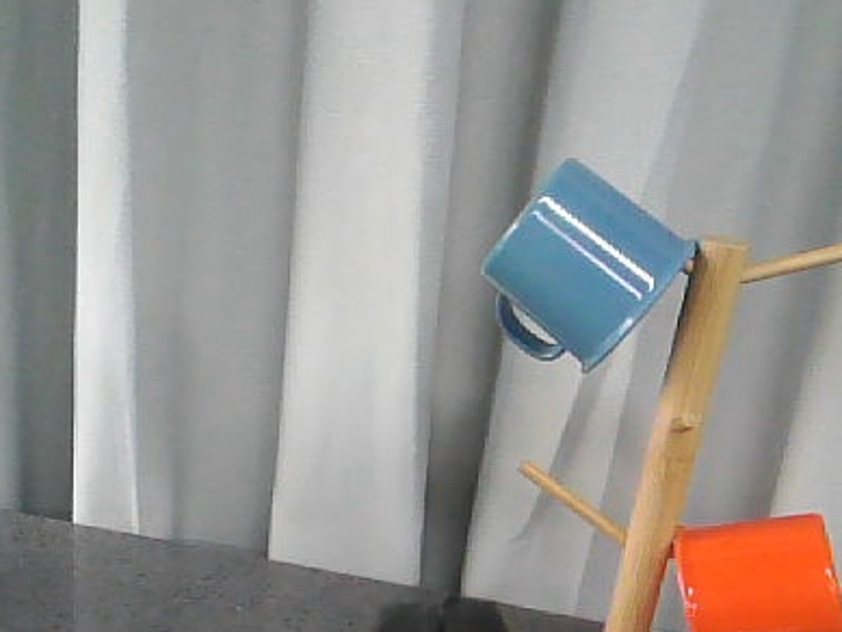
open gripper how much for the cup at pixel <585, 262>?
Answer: 6.6 centimeters
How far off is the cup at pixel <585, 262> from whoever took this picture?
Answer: 44.1 centimeters
